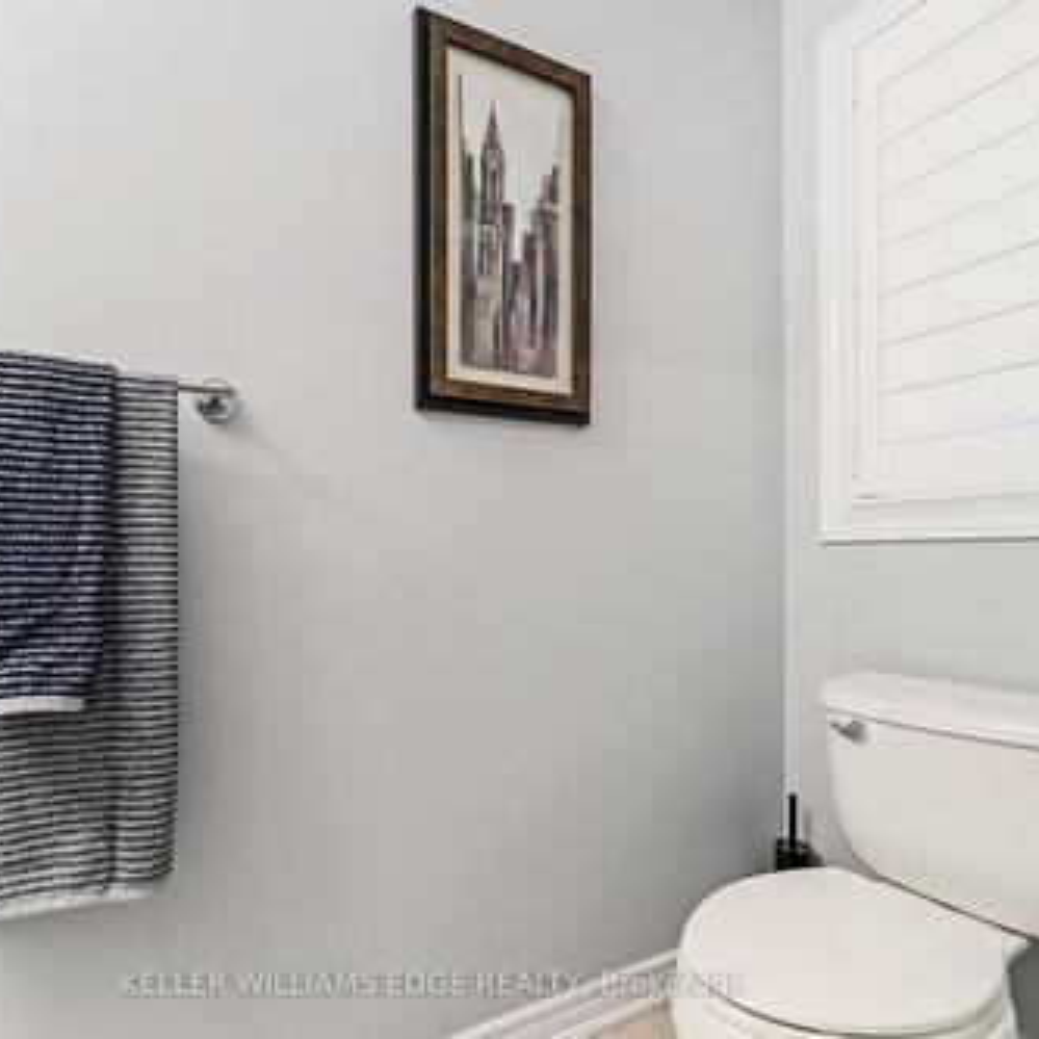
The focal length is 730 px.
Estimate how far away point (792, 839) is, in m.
1.58
